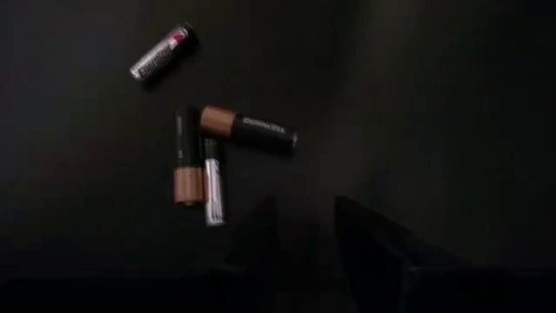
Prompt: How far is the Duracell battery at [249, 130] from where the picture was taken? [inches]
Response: 5.6 inches

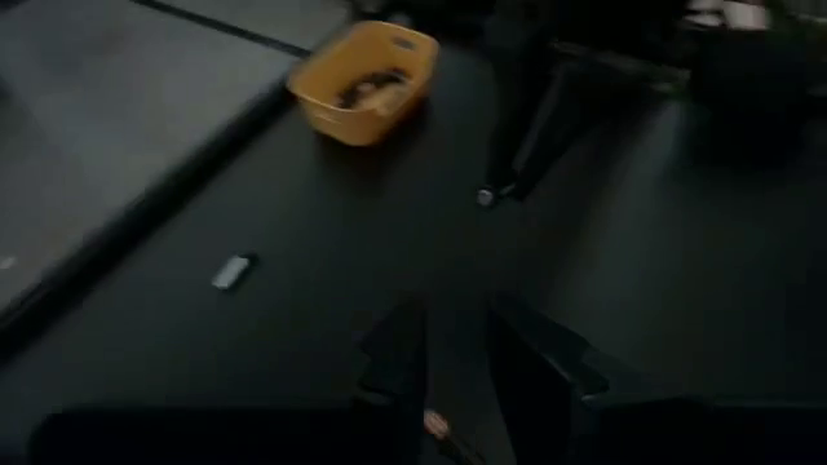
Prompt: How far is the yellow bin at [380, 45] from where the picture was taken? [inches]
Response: 19.9 inches

